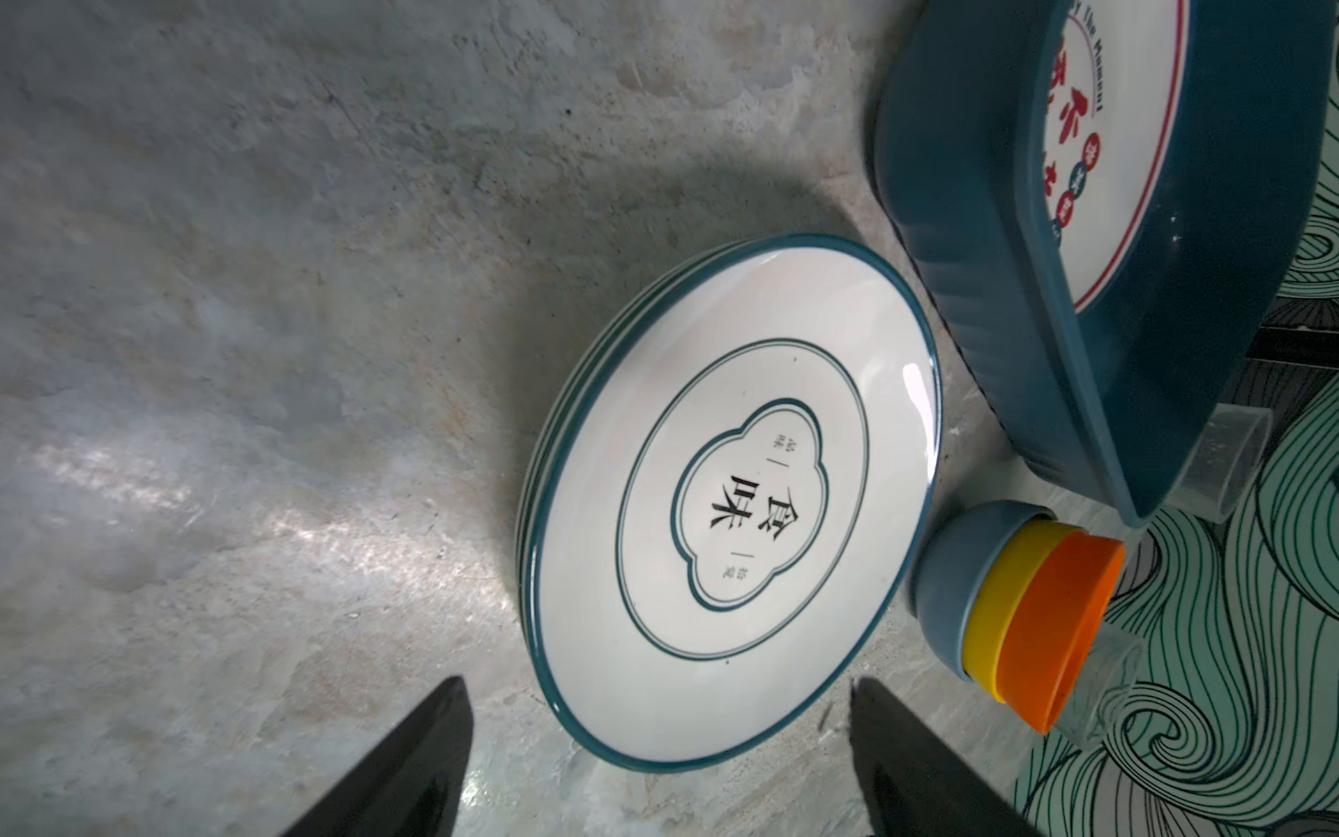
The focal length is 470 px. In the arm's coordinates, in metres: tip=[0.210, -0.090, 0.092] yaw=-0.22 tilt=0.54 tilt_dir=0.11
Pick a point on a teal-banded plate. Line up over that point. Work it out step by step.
Teal-banded plate: pixel (727, 492)
Going straight down, the gripper lands at: (564, 566)
Offset right in the picture: about 0.075 m
Offset up in the picture: about -0.002 m
Picture right, in the arm's axes = (cos(yaw), sin(yaw)) = (cos(-0.22), sin(-0.22)) = (0.976, -0.218)
Picture up, in the arm's axes = (-sin(yaw), cos(yaw)) = (0.218, 0.976)
Move = offset right * picture right + offset up * picture up = 0.075 * (0.976, -0.218) + (-0.002) * (0.218, 0.976) = (0.073, -0.018) m
New position = tip + move = (0.210, -0.090) + (0.073, -0.018) = (0.283, -0.108) m
Distance to move = sqrt(0.073^2 + (-0.018)^2) = 0.075 m
Already lined up (within 0.02 m)? 0.075 >= 0.02, so no
